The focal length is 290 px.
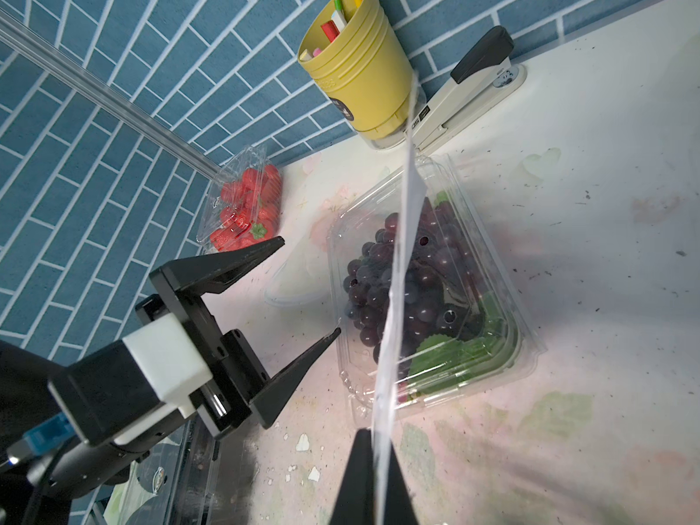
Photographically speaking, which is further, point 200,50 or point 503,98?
point 200,50

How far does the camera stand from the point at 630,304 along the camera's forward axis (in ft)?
0.68

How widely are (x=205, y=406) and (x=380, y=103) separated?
1.230 ft

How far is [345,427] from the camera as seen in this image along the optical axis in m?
0.32

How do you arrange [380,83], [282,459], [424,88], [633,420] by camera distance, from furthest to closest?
[424,88] > [380,83] > [282,459] > [633,420]

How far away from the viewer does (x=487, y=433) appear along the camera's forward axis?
0.23 meters

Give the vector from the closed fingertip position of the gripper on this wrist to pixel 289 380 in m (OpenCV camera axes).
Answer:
(-0.047, 0.023, 0.110)

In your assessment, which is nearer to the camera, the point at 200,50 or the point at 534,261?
the point at 534,261

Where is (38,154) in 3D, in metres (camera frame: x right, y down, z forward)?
(-0.584, -0.188, 0.596)

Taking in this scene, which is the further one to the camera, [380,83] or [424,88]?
[424,88]

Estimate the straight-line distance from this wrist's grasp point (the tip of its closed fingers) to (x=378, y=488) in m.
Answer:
0.03

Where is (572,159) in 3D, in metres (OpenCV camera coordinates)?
(0.217, -0.093, 0.278)

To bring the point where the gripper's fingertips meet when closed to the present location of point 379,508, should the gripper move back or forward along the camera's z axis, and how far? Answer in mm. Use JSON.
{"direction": "back", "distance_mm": 30}

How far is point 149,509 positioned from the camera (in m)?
0.34

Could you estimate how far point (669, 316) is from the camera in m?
0.19

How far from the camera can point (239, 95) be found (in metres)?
0.59

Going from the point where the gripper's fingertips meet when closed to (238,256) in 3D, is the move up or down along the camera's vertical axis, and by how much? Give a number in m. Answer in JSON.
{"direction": "up", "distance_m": 0.057}

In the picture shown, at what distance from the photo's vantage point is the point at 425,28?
1.307ft

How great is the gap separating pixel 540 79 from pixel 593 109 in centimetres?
8.0

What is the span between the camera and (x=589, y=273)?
0.23 metres

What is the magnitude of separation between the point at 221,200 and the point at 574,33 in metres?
0.62

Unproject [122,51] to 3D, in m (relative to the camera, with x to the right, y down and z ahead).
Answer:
(-0.410, -0.355, 0.570)

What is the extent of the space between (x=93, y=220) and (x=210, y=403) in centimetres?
65.0

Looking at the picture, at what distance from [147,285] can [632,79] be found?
0.88 metres

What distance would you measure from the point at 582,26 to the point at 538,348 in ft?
1.20

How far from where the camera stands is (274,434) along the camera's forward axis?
1.238ft

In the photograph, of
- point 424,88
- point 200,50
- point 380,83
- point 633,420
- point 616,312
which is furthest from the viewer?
point 200,50
